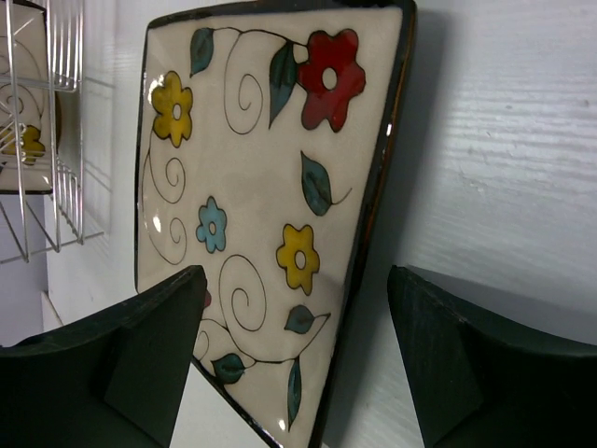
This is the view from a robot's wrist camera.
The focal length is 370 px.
- Ignoring the half of the frame that the part of the dish rack @ (65, 165) is missing from, which half remains to look at, right or left?
= left
- Which way must the camera pan, right or left, for the dish rack @ (65, 165) to arrive at the middle of the frame?
= left
